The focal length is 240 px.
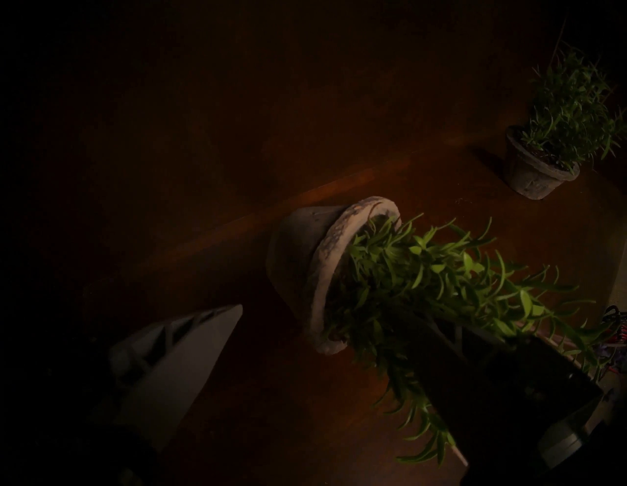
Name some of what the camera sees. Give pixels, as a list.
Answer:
- foliage (424, 278)

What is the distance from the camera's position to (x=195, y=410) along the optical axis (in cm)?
14.7

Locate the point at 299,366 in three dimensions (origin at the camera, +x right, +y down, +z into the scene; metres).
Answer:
(-0.009, 0.086, 0.163)

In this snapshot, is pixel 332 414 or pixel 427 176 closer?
pixel 332 414

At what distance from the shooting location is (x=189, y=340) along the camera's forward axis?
7.6cm

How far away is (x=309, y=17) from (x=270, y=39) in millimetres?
30

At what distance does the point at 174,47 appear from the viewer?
0.109 m

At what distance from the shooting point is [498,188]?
0.851 ft

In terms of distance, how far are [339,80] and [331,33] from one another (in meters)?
0.037

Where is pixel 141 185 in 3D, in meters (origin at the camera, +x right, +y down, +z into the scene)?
(-0.127, -0.044, 0.162)

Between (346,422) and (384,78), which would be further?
(384,78)

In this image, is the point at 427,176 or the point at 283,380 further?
the point at 427,176

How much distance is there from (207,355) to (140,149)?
0.468ft

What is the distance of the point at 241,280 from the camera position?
0.201m

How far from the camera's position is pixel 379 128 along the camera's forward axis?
23.5 centimetres

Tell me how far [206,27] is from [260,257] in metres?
0.170

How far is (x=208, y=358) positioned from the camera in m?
0.086

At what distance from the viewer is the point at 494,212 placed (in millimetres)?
239
